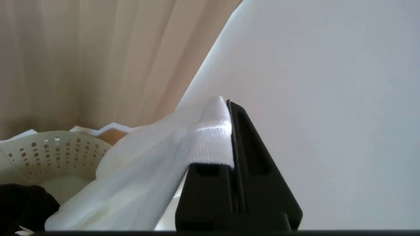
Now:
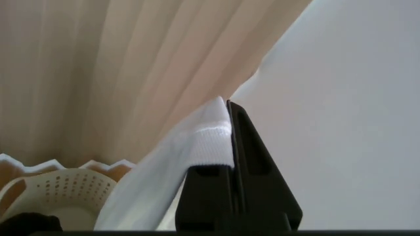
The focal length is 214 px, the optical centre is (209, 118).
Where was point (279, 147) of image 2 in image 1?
[287, 71]
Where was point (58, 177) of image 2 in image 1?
[34, 144]
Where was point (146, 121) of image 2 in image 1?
[128, 70]
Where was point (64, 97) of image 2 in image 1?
[16, 44]
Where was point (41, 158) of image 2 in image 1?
[14, 130]
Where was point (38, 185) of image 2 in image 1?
[10, 155]
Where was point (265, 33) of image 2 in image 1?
out of view
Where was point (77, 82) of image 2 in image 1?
[25, 18]
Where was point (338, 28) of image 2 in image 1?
out of view
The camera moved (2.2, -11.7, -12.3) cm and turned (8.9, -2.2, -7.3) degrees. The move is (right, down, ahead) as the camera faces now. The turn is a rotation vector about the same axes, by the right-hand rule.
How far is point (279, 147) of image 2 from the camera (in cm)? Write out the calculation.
Match in image 1: (287, 71)
Lens distortion: small
Without the rotation = (287, 71) rotated by (-8.9, 2.2, 7.3) degrees = (298, 115)
Disparity in y = 115 − 147 = -32 px
Pixels from centre = 115 − 118 = -3 px
Depth = (focal length × move down − pixels from centre × move ahead) ÷ disparity = (214 × (-11.7) − (-3) × (-12.3)) ÷ (-32) = (-2503.8 − 36.9) ÷ (-32) = -2540.7 ÷ (-32) = 79.4 cm
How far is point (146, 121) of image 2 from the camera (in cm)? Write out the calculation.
Match in image 1: (128, 70)
Lens distortion: small
Without the rotation = (128, 70) rotated by (-8.9, 2.2, 7.3) degrees = (144, 95)
Disparity in y = 95 − 121 = -26 px
Pixels from centre = 95 − 118 = -23 px
Depth = (focal length × move down − pixels from centre × move ahead) ÷ disparity = (214 × (-11.7) − (-23) × (-12.3)) ÷ (-26) = (-2503.8 − 282.9) ÷ (-26) = -2786.7 ÷ (-26) = 107.2 cm
